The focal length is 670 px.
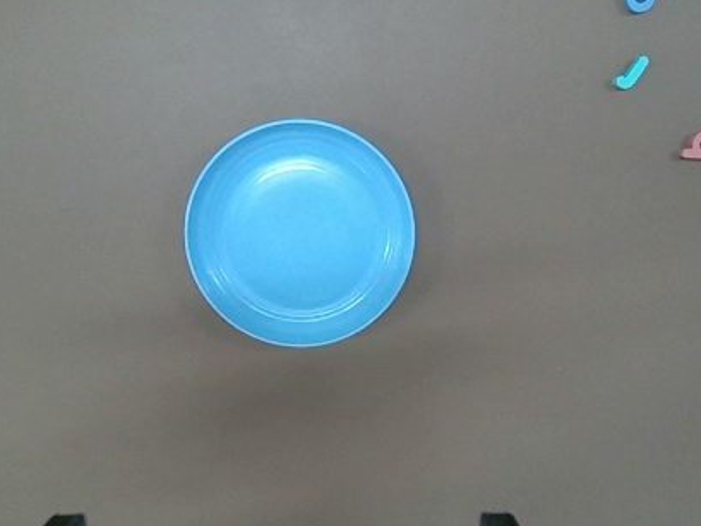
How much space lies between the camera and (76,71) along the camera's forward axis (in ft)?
1.83

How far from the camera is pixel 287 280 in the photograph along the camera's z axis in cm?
59.2

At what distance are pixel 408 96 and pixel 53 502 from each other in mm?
507

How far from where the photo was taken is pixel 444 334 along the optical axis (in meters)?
0.62

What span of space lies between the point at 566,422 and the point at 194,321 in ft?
1.21

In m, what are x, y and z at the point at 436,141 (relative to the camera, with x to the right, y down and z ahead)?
(0.075, -0.107, 0.589)

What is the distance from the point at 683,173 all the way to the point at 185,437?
0.52 m

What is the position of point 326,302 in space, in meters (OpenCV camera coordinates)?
(-0.022, 0.036, 0.597)

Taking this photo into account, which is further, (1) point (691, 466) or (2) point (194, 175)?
(1) point (691, 466)

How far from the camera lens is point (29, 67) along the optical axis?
0.55 meters

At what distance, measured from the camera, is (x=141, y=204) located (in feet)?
1.90

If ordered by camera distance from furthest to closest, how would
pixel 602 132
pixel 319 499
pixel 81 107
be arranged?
pixel 319 499 → pixel 602 132 → pixel 81 107

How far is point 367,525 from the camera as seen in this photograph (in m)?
0.65

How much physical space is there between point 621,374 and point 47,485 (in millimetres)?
562

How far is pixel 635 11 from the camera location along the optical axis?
1.894ft

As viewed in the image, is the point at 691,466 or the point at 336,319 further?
the point at 691,466

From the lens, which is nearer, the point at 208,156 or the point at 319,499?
the point at 208,156

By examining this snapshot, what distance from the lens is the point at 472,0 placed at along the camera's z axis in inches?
22.40

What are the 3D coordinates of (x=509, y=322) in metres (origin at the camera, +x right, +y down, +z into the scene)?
(0.148, 0.056, 0.624)

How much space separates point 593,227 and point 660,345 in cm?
13.6

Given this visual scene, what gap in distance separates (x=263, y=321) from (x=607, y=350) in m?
0.33

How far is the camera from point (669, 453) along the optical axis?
0.66 m

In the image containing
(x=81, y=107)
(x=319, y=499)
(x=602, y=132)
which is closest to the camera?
(x=81, y=107)
